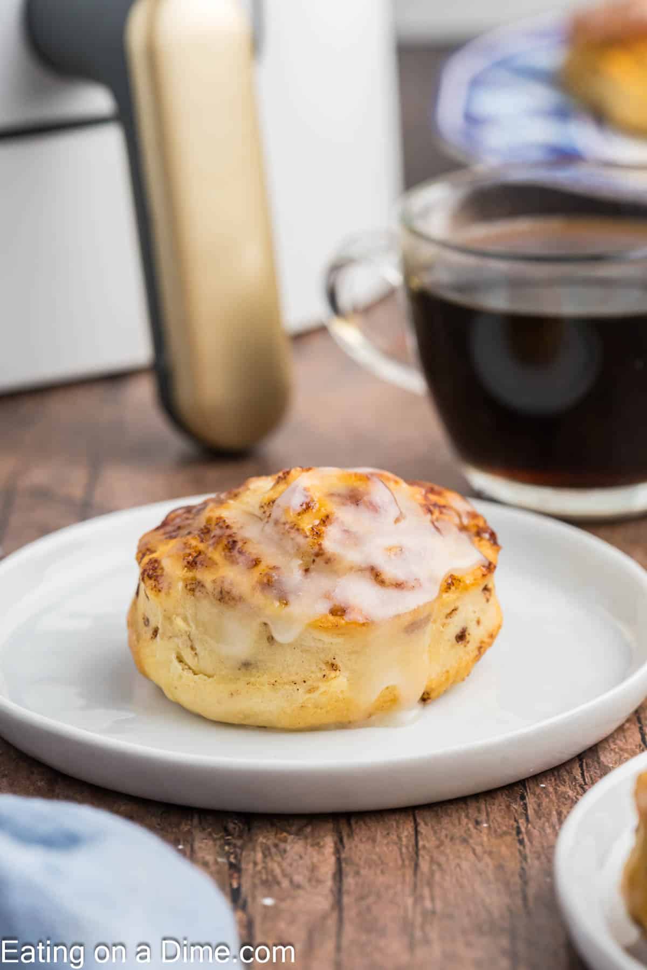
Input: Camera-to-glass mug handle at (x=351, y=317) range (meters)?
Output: About 0.58 m from the camera.
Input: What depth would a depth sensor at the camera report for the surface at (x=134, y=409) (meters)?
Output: The surface at (x=134, y=409) sits about 0.63 m away.
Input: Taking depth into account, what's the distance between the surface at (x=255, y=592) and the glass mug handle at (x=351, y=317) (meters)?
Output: My estimate is 0.19 m.
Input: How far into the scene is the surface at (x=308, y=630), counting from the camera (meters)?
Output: Maybe 0.40 m.
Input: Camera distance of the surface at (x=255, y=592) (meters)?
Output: About 0.40 m.
